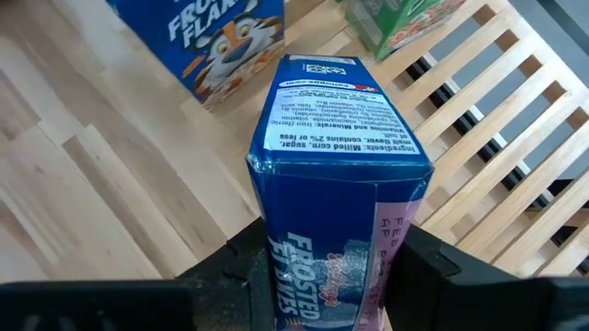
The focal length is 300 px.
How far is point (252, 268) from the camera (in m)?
0.062
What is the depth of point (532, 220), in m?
0.221
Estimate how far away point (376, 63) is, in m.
0.221
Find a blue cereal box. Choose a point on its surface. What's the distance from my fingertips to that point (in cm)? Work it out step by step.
Where the fingertips would meet: pixel (329, 216), depth ≈ 10.9 cm
Blue cereal box: pixel (340, 165), depth ≈ 6.5 cm
Forward = object depth − fingertip depth = 6.5 − 10.9 = -4.4 cm
Right of the fingertips ≈ -0.2 cm
Down from the fingertips ≈ -1.8 cm
Total distance = √(forward² + right² + down²) = √((-4.4)² + (-0.2)² + (-1.8)²) = 4.8 cm
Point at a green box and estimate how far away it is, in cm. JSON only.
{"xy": [391, 22], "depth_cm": 18.0}
